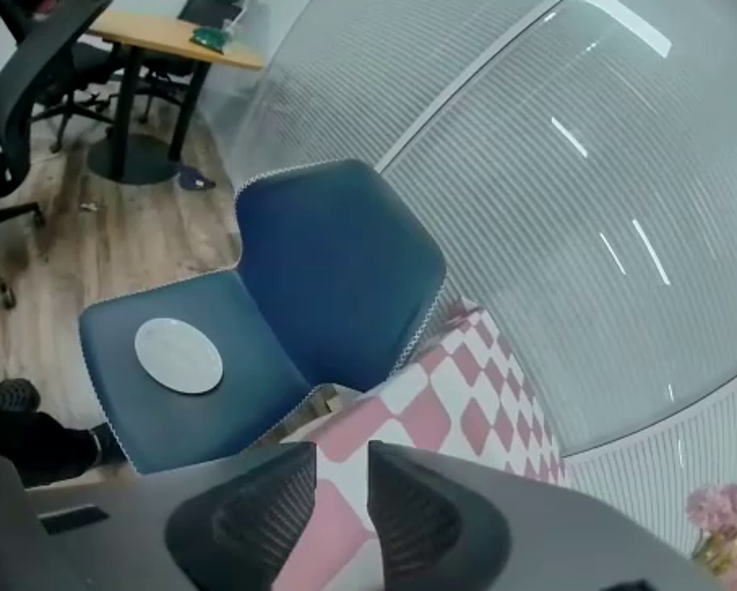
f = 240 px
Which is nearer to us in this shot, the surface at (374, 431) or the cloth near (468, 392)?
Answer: The surface at (374, 431).
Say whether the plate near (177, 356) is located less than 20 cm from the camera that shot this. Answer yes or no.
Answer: No.
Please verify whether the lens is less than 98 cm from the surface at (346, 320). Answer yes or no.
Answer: Yes.
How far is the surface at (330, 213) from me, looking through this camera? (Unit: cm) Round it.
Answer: Around 45 cm.
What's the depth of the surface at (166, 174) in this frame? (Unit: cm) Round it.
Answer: Around 111 cm.
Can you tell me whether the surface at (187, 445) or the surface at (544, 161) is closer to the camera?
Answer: The surface at (187, 445).
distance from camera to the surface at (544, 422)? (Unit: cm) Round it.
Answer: Around 60 cm.
